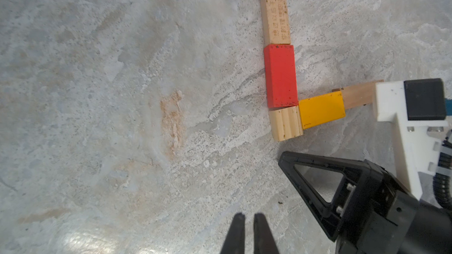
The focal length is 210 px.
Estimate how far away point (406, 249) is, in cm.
15.0
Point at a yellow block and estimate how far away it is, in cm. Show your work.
Pixel: (322, 109)
Edges: (318, 96), (325, 122)
Size in the image = sqrt((325 - 318)^2 + (122 - 96)^2) = 27 px
True size ≈ 2.9 cm
Distance from the camera = focal length * true size / size in the image = 210 * 2.9 / 27 = 22.6 cm
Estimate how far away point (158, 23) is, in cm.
18.7
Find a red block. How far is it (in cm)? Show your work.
Pixel: (280, 67)
Edges: (278, 44), (283, 106)
Size in the image = sqrt((283 - 278)^2 + (106 - 44)^2) = 62 px
True size ≈ 5.9 cm
Distance from the camera = focal length * true size / size in the image = 210 * 5.9 / 62 = 20.0 cm
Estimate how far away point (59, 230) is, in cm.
15.5
